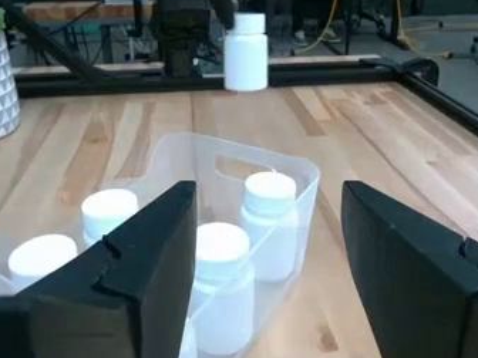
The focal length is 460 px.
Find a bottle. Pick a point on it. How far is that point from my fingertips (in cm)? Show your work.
Where the fingertips would meet: at (280, 209), depth ≈ 10.9 cm
Bottle: at (224, 272), depth ≈ 25.1 cm
Forward = object depth - fingertip depth = 25.1 - 10.9 = 14.2 cm
Right of the fingertips ≈ -1.7 cm
Down from the fingertips ≈ 5.8 cm
Total distance = √(forward² + right² + down²) = √(14.2² + (-1.7)² + 5.8²) = 15.4 cm
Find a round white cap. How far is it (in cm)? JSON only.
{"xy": [271, 188], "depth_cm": 31.7}
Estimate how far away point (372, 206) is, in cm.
8.9
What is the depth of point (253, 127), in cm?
60.9
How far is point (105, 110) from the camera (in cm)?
67.7
